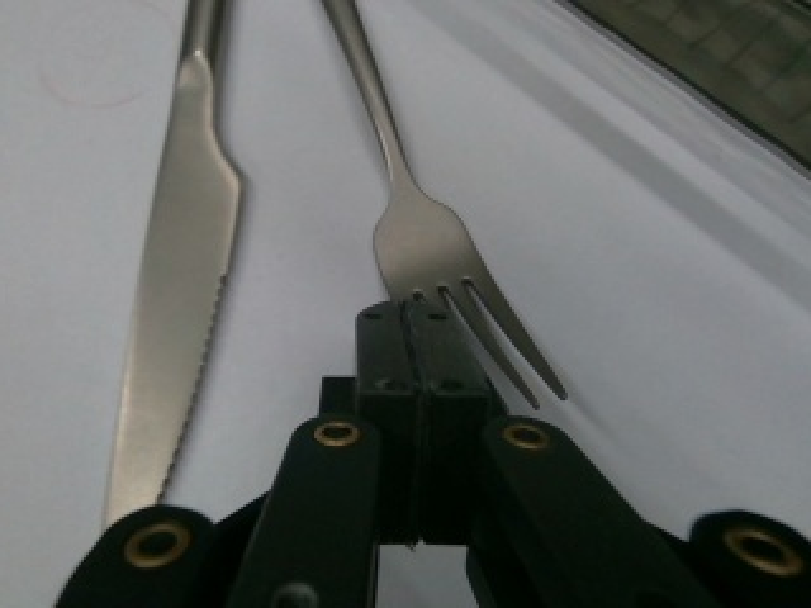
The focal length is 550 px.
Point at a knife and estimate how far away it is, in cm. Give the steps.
Location: (196, 188)
Endpoints: (141, 259), (224, 274)
Apparent span = √((224 − 141)² + (274 − 259)²) = 84 px
Real span ≈ 2.1 cm
Depth = focal length × real span ÷ apparent span = 550 × 2.1 ÷ 84 = 13.8 cm
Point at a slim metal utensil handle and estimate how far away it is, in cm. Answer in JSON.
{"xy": [358, 49], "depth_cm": 14.9}
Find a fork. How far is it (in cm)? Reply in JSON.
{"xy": [432, 267], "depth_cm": 11.9}
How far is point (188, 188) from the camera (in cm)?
13.7
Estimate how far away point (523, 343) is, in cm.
12.1
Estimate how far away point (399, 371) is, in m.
0.080
